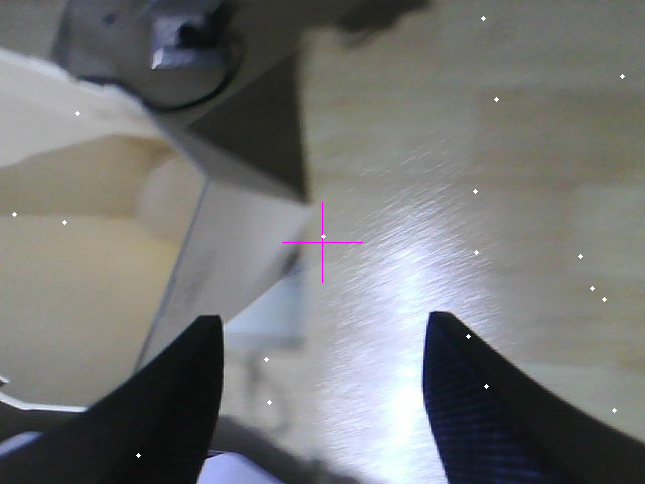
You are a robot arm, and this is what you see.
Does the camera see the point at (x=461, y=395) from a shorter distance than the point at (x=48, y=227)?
Yes.
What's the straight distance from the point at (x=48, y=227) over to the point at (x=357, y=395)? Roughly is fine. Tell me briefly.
19 inches
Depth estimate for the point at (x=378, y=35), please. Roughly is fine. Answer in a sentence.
Its depth is about 33 inches.
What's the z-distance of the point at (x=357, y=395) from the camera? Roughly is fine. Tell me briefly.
28 inches or so.
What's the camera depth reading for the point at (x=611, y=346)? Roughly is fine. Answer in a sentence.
I'd say 27 inches.
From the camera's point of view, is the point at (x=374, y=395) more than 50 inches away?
No.
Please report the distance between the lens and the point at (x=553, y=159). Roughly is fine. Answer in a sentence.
I'd say 27 inches.
